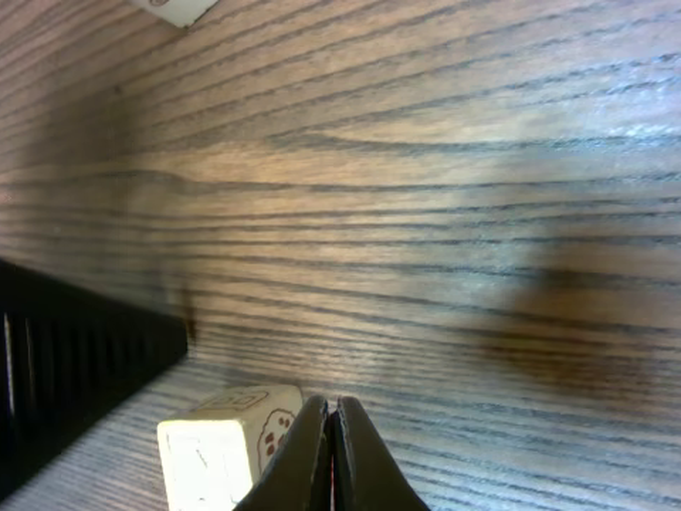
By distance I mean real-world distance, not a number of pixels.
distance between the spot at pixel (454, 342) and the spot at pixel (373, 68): 7.6 cm
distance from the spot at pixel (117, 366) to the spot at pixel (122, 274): 5.0 cm
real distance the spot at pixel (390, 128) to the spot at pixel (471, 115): 2.1 cm
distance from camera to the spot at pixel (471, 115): 11.5 cm
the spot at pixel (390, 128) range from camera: 12.3 cm
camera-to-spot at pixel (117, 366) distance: 12.9 cm
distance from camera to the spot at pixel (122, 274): 17.0 cm
